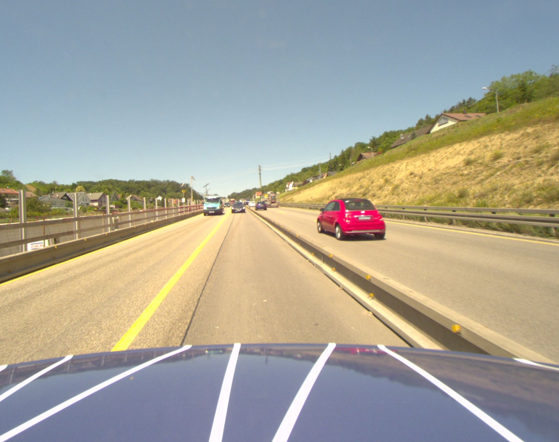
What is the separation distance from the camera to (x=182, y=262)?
7.60 m

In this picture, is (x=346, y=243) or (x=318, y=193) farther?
(x=318, y=193)

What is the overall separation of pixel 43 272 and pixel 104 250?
318cm

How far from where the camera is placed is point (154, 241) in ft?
39.1

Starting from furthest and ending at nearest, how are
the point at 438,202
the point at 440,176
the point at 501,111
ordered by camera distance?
the point at 501,111
the point at 440,176
the point at 438,202

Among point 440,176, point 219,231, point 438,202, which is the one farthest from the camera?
point 440,176

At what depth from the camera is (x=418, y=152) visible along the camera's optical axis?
3705cm

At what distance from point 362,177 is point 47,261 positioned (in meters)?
43.1

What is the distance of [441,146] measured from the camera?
33447mm

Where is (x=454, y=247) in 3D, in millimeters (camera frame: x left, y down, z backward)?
(-5176, 765, -9533)

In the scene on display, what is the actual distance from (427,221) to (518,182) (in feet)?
19.9

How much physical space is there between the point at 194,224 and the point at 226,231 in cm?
623

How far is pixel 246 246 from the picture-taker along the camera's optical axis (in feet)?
33.1

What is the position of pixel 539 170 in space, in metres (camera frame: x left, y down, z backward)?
(-14.13, -2.90, -17.91)

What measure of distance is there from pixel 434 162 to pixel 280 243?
2539 centimetres

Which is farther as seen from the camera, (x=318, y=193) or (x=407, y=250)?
(x=318, y=193)

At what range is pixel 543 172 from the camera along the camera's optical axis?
56.9ft

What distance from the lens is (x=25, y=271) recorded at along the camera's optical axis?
5863 millimetres

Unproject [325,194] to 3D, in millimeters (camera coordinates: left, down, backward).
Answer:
(-7745, -4921, -52332)

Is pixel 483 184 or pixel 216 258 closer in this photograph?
pixel 216 258

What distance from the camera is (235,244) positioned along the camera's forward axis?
35.1ft

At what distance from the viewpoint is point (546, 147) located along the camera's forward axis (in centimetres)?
1946

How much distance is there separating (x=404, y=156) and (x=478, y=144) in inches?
493
